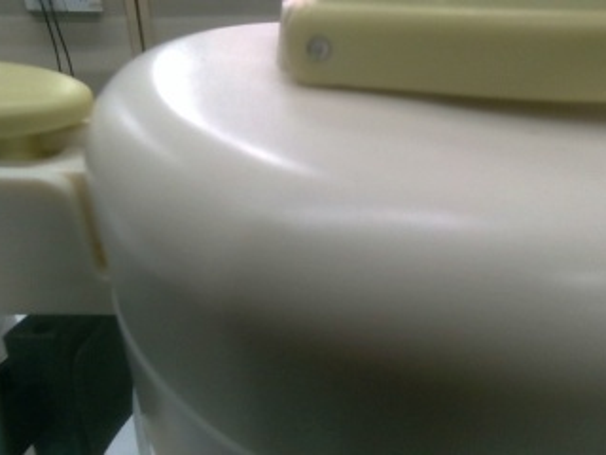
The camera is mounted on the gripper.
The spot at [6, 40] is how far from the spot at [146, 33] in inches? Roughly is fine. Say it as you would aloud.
fourteen inches
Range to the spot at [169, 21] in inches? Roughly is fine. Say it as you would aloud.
forty-eight inches
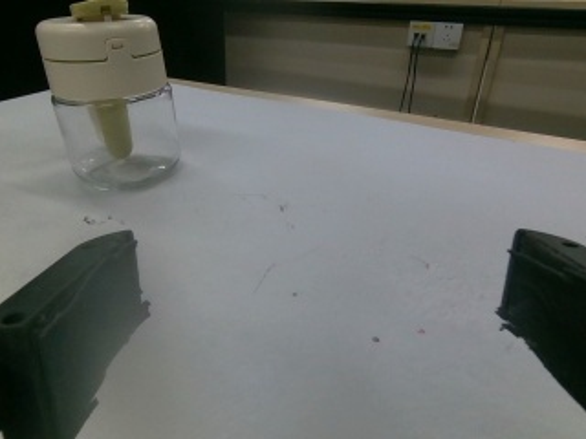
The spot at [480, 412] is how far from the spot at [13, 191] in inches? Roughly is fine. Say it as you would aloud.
thirteen inches
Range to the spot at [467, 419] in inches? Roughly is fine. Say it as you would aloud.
six inches
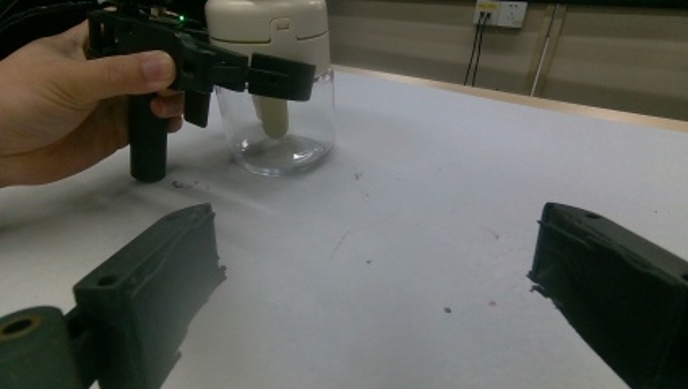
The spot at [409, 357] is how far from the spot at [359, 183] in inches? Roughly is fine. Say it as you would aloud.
five inches
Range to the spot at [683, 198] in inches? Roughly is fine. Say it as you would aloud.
nine inches
